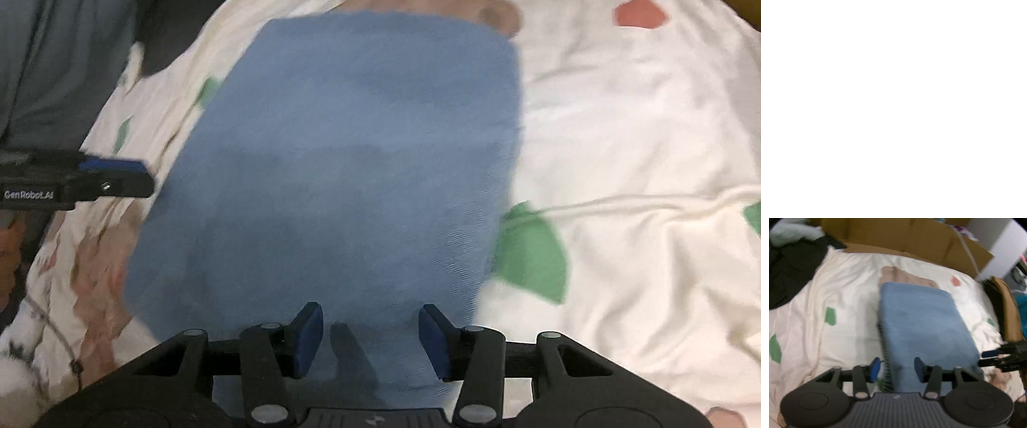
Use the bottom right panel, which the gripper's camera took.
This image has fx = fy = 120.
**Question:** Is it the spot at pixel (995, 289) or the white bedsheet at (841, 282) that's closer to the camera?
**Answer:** white bedsheet at (841, 282)

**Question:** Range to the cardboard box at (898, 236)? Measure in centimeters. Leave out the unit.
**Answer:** 42.6

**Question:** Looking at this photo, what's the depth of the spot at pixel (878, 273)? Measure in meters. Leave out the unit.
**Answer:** 0.346

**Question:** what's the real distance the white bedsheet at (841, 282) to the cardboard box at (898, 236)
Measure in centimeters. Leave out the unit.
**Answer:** 36.1

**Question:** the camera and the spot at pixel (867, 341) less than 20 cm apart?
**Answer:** no

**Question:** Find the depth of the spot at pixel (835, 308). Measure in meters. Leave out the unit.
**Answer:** 0.255

